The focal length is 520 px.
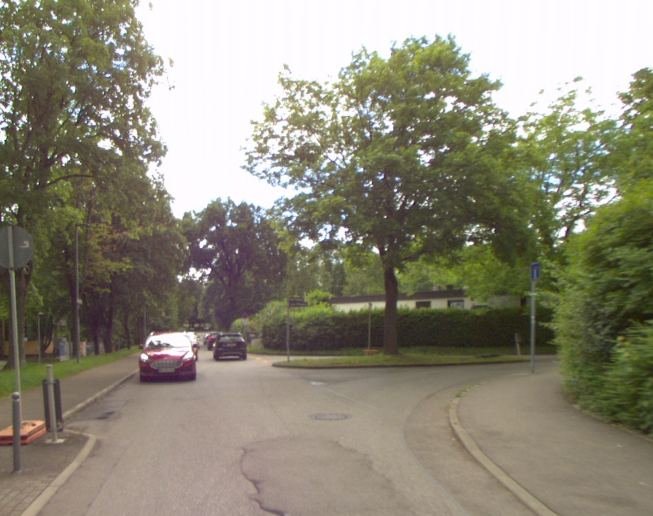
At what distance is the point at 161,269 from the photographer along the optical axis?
1300 inches

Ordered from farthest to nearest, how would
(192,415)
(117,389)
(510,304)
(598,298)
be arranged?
(510,304) > (117,389) > (192,415) > (598,298)

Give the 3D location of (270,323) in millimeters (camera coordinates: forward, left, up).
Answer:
(36253, 4243, -4545)

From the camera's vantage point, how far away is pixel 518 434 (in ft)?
26.6

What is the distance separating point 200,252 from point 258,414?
5640cm

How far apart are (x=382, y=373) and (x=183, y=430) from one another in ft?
41.9

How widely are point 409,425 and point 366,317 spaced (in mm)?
23709

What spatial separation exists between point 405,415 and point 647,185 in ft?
17.8

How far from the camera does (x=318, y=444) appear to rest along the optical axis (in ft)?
25.4

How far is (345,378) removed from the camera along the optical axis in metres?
18.2

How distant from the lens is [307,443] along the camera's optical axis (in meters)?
7.78

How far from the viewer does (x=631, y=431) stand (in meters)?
7.55

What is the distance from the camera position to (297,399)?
1276 cm

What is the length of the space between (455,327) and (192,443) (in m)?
26.2

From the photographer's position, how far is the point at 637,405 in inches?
285

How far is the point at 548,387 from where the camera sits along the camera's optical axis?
1372cm

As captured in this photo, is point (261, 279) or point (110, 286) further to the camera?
point (261, 279)

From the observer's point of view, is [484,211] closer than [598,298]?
No

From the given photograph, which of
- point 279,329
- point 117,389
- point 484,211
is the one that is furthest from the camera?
point 279,329

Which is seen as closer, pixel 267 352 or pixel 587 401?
pixel 587 401

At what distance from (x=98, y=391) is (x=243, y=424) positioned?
236 inches

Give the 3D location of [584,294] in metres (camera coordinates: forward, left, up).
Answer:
(9.23, -3.83, -0.65)

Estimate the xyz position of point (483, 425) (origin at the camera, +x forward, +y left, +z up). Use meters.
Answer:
(8.80, -2.38, -2.71)
